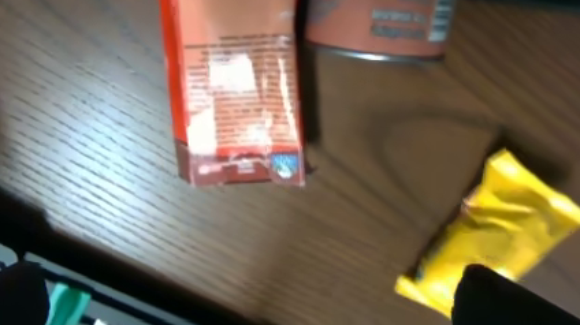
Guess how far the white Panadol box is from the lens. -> This image doesn't seem to have a white Panadol box in it.
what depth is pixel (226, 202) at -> The depth is 27.6cm.
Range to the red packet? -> The camera is 19.3cm from the red packet.
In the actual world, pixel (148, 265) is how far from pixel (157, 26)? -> It comes to 15.2cm.
